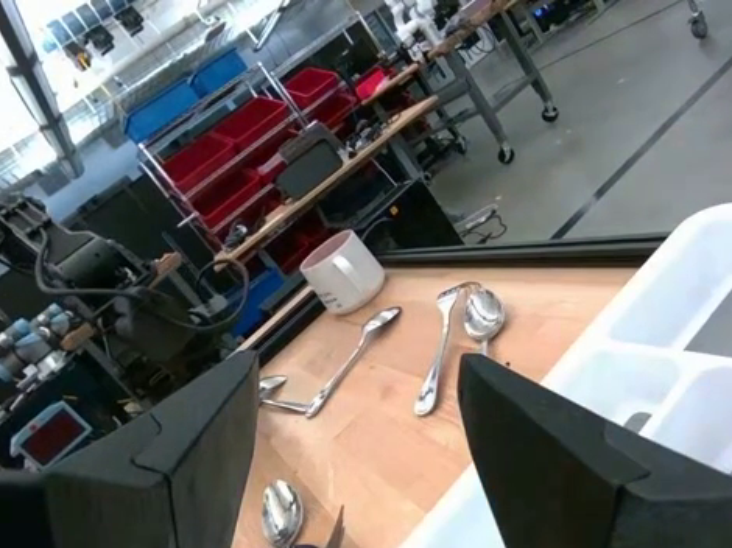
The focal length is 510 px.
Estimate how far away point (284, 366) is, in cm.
71.3
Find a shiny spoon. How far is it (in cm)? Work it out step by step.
Location: (486, 309)
Edges: (471, 337), (493, 294)
Size in pixels = √((493 - 471)² + (337 - 294)²) = 48 px
Real size ≈ 4.4 cm
Distance = focal length × real size / size in pixels = 510 × 4.4 / 48 = 46.8 cm
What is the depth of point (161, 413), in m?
0.074
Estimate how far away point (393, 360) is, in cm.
52.9
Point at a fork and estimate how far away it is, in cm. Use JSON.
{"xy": [447, 296], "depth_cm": 51.6}
